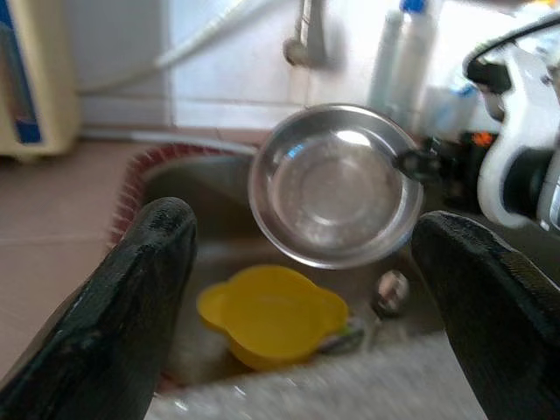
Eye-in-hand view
**What distance is the point at column 104, row 233 from the camera at in millimeters? Leave out the unit.**
251

**Could you estimate how far the point at column 35, row 20 is from the camera in millimeters? Leave out the unit.**
259

**Next: the point at column 398, row 38 or the point at column 52, row 64, which is closer to the camera?**
point at column 52, row 64

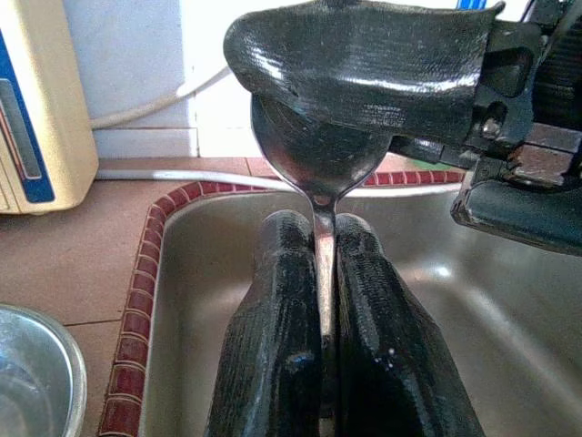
**What distance is the point at column 122, row 25 from the camera at in millimeters? Leave out the unit.**
372

**Could you estimate how far the point at column 218, row 218 is from the camera in millimeters? Leave out the unit.**
393

**Next: the point at column 368, row 116 or the point at column 446, row 251, which is closer to the camera?**
point at column 368, row 116

